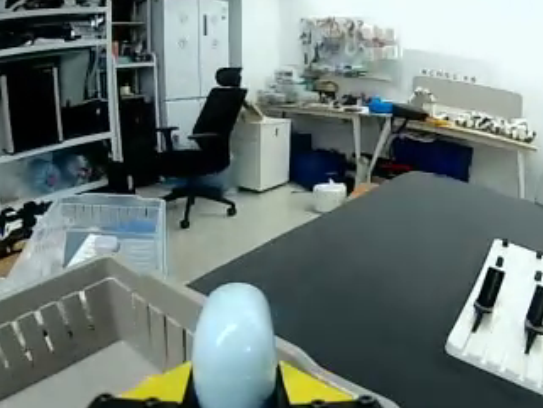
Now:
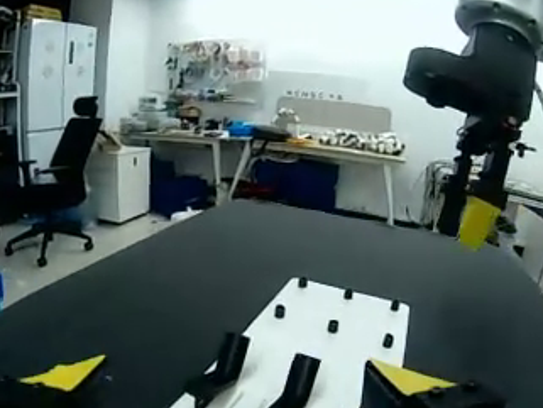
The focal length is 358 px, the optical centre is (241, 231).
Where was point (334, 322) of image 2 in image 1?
[538, 273]
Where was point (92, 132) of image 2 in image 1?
[237, 102]
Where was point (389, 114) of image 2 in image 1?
[521, 100]
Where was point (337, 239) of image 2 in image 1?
[512, 212]
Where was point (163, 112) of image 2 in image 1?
[301, 85]
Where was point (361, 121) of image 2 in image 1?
[494, 105]
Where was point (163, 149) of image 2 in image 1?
[300, 122]
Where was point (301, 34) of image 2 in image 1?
[433, 14]
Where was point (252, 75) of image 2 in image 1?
[388, 52]
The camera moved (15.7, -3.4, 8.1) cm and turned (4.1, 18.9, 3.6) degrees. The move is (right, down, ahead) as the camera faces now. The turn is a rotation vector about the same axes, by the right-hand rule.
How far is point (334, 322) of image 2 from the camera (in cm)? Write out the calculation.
In image 1: (538, 273)
Lens distortion: too large to triangulate
Depth by eye ≈ 35.0 cm
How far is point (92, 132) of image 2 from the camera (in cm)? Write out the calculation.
In image 1: (237, 102)
Lens distortion: too large to triangulate
Depth by eye ≈ 222.7 cm
